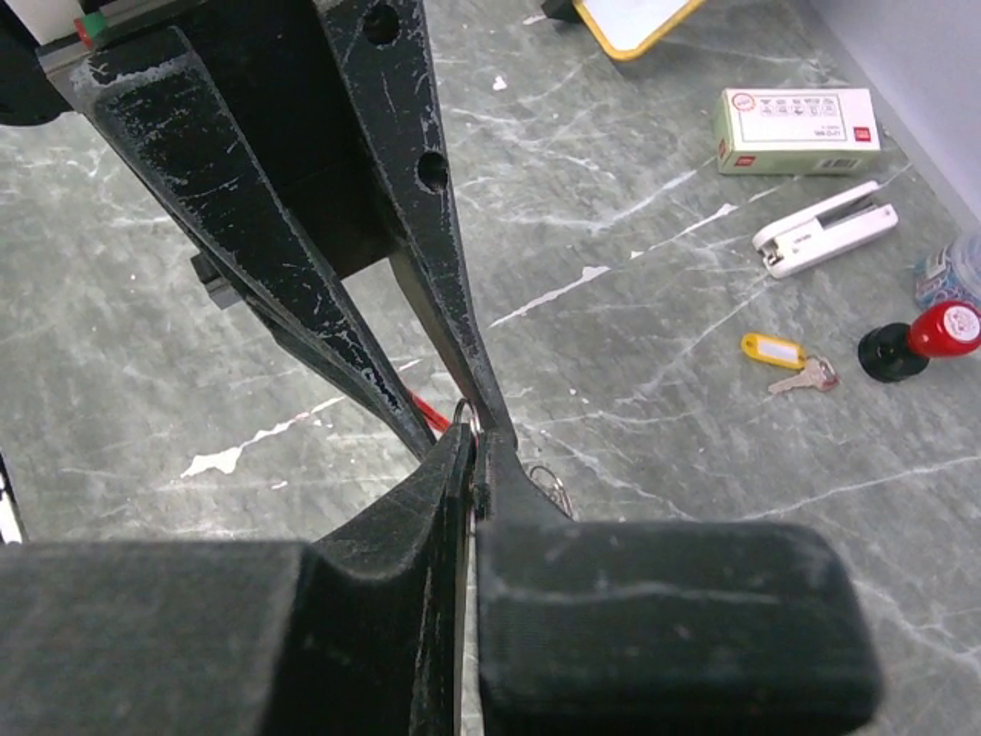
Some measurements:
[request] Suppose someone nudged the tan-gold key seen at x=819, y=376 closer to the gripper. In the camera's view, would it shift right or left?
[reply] left
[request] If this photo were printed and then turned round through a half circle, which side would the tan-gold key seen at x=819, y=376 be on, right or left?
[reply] left
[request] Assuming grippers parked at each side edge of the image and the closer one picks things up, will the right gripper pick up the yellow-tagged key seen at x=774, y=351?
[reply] yes
